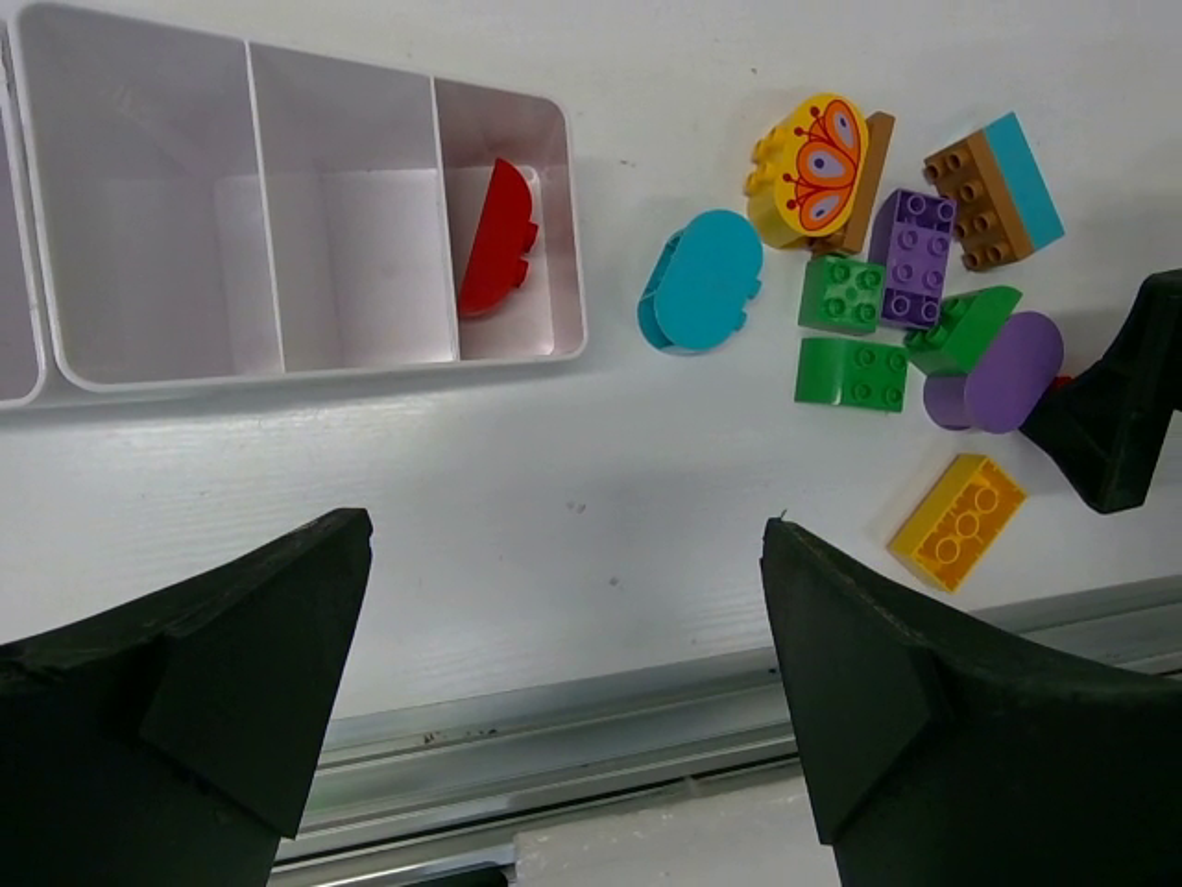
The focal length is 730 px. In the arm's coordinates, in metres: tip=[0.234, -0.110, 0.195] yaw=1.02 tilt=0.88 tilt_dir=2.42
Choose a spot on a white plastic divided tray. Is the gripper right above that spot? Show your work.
White plastic divided tray: at (252, 239)
Spot straight below the gripper: (499, 476)
Error right in the image ≈ -0.104 m
Error up in the image ≈ 0.101 m
Image right, in the arm's axes = (cos(yaw), sin(yaw)) = (cos(1.02), sin(1.02)) = (0.523, 0.852)
Image up, in the arm's axes = (-sin(yaw), cos(yaw)) = (-0.852, 0.523)
Move = error right * image right + error up * image up = -0.104 * (0.523, 0.852) + 0.101 * (-0.852, 0.523) = (-0.140, -0.036) m
Goal = tip + move = (0.234, -0.110) + (-0.140, -0.036) = (0.094, -0.146) m
Distance to move = sqrt((-0.140)^2 + (-0.036)^2) = 0.145 m
Lined up (within 0.02 m)? 0.145 >= 0.02, so no
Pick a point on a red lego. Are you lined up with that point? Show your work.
Red lego: at (506, 235)
Spot straight below the gripper: (499, 476)
Error right in the image ≈ 0.000 m
Error up in the image ≈ 0.100 m
Image right, in the arm's axes = (cos(yaw), sin(yaw)) = (cos(1.02), sin(1.02)) = (0.523, 0.852)
Image up, in the arm's axes = (-sin(yaw), cos(yaw)) = (-0.852, 0.523)
Move = error right * image right + error up * image up = 0.000 * (0.523, 0.852) + 0.100 * (-0.852, 0.523) = (-0.085, 0.052) m
Goal = tip + move = (0.234, -0.110) + (-0.085, 0.052) = (0.149, -0.058) m
Distance to move = sqrt((-0.085)^2 + 0.052^2) = 0.100 m
Lined up (within 0.02 m)? 0.100 >= 0.02, so no
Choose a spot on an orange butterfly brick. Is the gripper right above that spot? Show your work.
Orange butterfly brick: at (802, 185)
Spot straight below the gripper: (499, 476)
Error right in the image ≈ 0.129 m
Error up in the image ≈ 0.131 m
Image right, in the arm's axes = (cos(yaw), sin(yaw)) = (cos(1.02), sin(1.02)) = (0.523, 0.852)
Image up, in the arm's axes = (-sin(yaw), cos(yaw)) = (-0.852, 0.523)
Move = error right * image right + error up * image up = 0.129 * (0.523, 0.852) + 0.131 * (-0.852, 0.523) = (-0.044, 0.178) m
Goal = tip + move = (0.234, -0.110) + (-0.044, 0.178) = (0.190, 0.068) m
Distance to move = sqrt((-0.044)^2 + 0.178^2) = 0.183 m
Lined up (within 0.02 m)? 0.183 >= 0.02, so no
